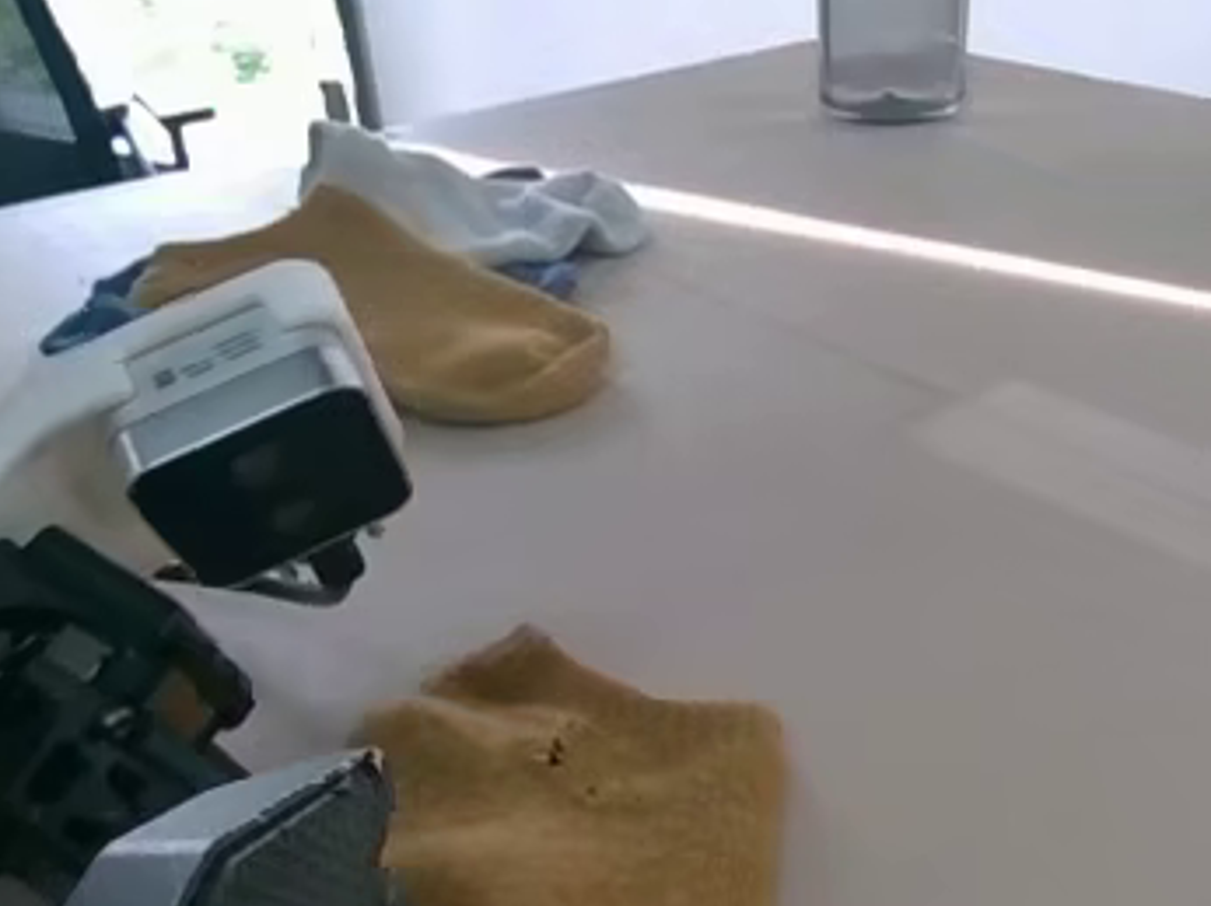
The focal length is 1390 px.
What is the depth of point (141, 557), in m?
0.230
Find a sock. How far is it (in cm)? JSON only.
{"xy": [502, 222], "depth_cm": 54.9}
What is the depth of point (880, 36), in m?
0.738
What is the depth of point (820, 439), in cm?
41.8
